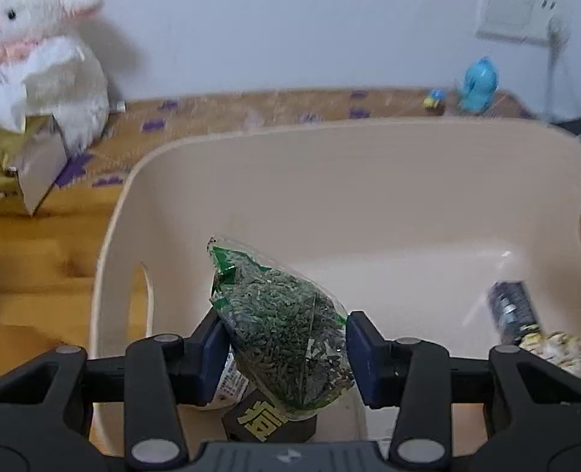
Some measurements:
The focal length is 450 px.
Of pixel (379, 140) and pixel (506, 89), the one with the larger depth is pixel (506, 89).
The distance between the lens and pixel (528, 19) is 54 centimeters.
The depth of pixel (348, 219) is 31 centimeters.
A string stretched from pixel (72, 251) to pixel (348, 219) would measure 23 centimeters.
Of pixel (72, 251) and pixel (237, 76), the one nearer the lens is pixel (72, 251).
